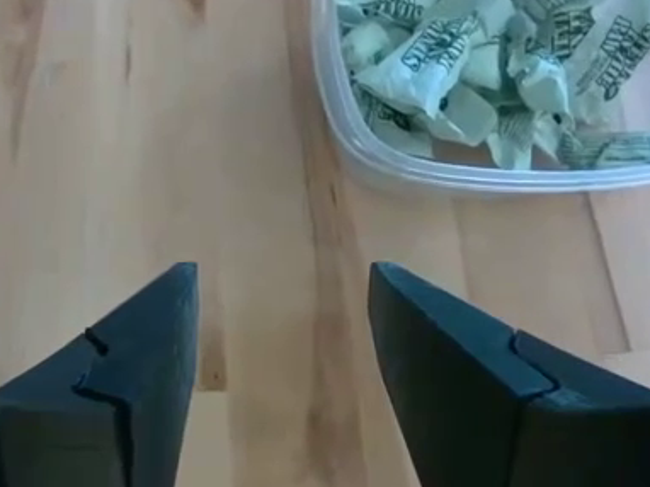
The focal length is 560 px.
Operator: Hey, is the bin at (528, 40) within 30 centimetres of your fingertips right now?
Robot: yes
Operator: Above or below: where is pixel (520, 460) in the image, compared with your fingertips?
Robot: below
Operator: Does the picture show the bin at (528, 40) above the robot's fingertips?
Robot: yes
